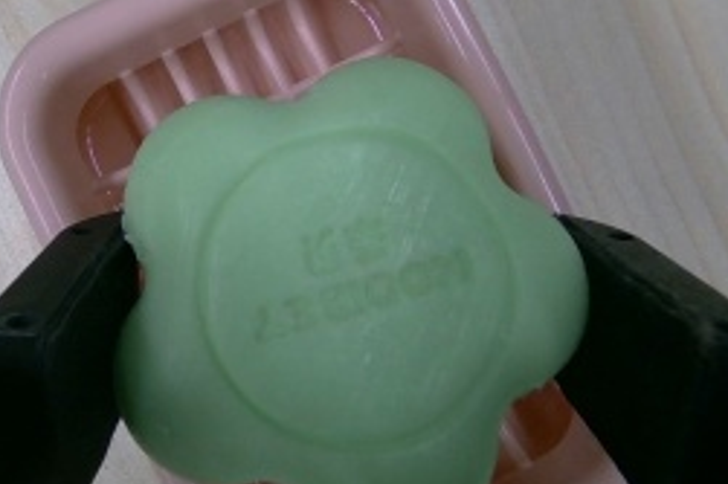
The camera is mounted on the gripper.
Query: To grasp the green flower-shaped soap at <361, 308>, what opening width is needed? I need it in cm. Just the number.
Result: 5.6
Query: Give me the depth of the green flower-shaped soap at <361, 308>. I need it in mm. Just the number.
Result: 71
